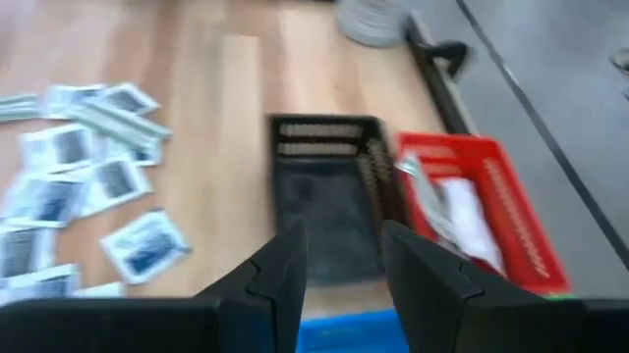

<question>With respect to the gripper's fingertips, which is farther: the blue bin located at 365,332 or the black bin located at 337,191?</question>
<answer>The black bin.</answer>
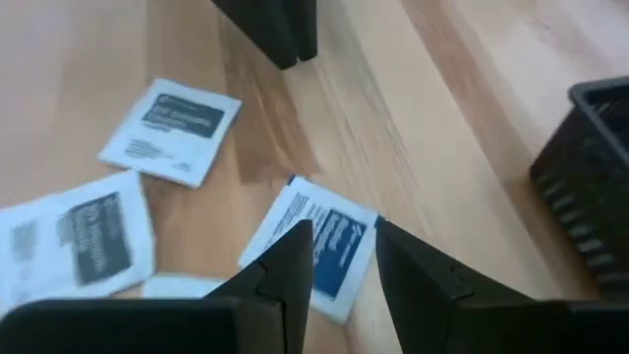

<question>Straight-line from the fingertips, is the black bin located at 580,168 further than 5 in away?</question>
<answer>No.</answer>
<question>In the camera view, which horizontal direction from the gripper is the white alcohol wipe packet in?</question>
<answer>Left.</answer>
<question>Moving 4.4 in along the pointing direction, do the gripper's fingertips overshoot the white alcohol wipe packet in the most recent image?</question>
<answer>Yes.</answer>
